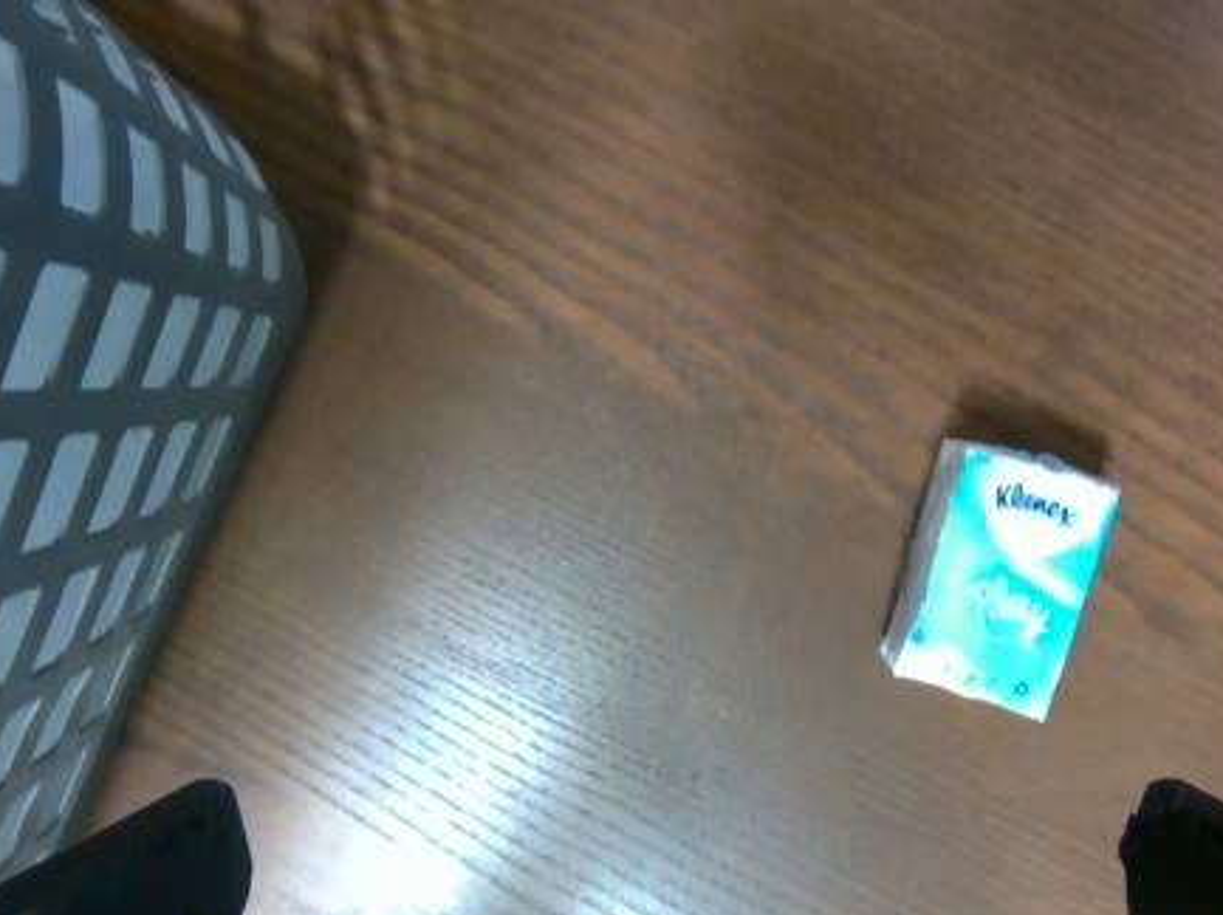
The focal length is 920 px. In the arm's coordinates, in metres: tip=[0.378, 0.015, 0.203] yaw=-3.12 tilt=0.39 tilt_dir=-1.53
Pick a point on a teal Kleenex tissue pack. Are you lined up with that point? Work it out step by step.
Teal Kleenex tissue pack: at (1018, 512)
Spot straight below the gripper: (680, 567)
Gap right in the picture: about 0.100 m
Gap up in the picture: about 0.021 m
Picture right, in the arm's axes = (cos(yaw), sin(yaw)) = (cos(-3.12), sin(-3.12)) = (-1.000, -0.022)
Picture up, in the arm's axes = (-sin(yaw), cos(yaw)) = (0.022, -1.000)
Move = gap right * picture right + gap up * picture up = 0.100 * (-1.000, -0.022) + 0.021 * (0.022, -1.000) = (-0.100, -0.023) m
Goal = tip + move = (0.378, 0.015) + (-0.100, -0.023) = (0.278, -0.008) m
Distance to move = sqrt((-0.100)^2 + (-0.023)^2) = 0.103 m
Lined up (within 0.02 m)? 0.103 >= 0.02, so no
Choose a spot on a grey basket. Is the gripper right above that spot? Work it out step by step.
Grey basket: at (38, 272)
Spot straight below the gripper: (680, 567)
Gap right in the picture: about -0.108 m
Gap up in the picture: about 0.068 m
Picture right, in the arm's axes = (cos(yaw), sin(yaw)) = (cos(-3.12), sin(-3.12)) = (-1.000, -0.022)
Picture up, in the arm's axes = (-sin(yaw), cos(yaw)) = (0.022, -1.000)
Move = gap right * picture right + gap up * picture up = -0.108 * (-1.000, -0.022) + 0.068 * (0.022, -1.000) = (0.109, -0.066) m
Goal = tip + move = (0.378, 0.015) + (0.109, -0.066) = (0.487, -0.051) m
Distance to move = sqrt(0.109^2 + (-0.066)^2) = 0.127 m
Lined up (within 0.02 m)? 0.127 >= 0.02, so no
